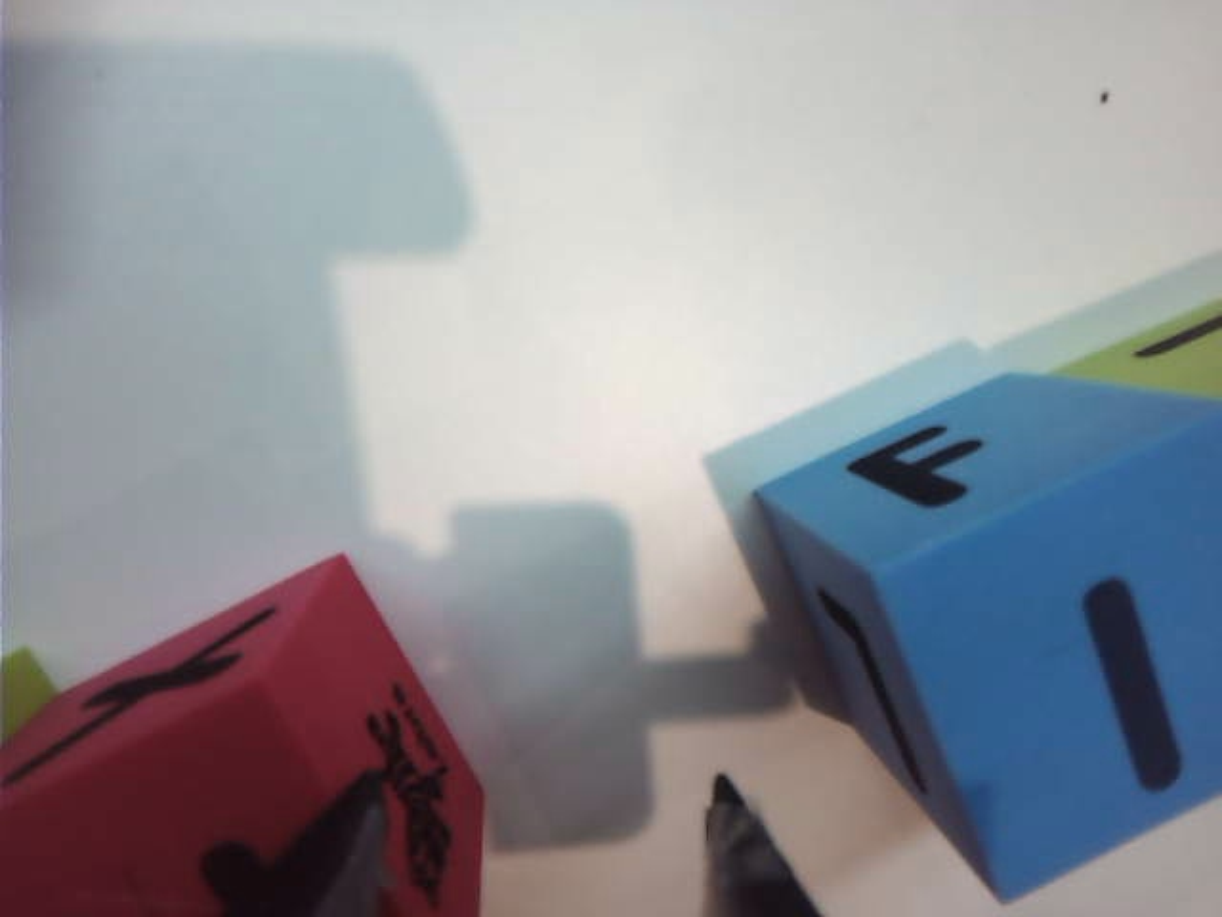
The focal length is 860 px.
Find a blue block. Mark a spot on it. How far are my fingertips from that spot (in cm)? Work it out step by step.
Where the fingertips would meet: at (542, 808), depth: about 9.5 cm
Blue block: at (1003, 558), depth: about 10.3 cm
Forward = object depth - fingertip depth = 10.3 - 9.5 = 0.8 cm
Right of the fingertips: about 5.4 cm
Down from the fingertips: about -2.6 cm
Straight-line distance = sqrt(forward^2 + right^2 + down^2) = sqrt(0.8^2 + 5.4^2 + (-2.6)^2) = 6.0 cm
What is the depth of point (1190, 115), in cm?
14.9
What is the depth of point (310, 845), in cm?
8.2
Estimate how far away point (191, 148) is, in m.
0.128
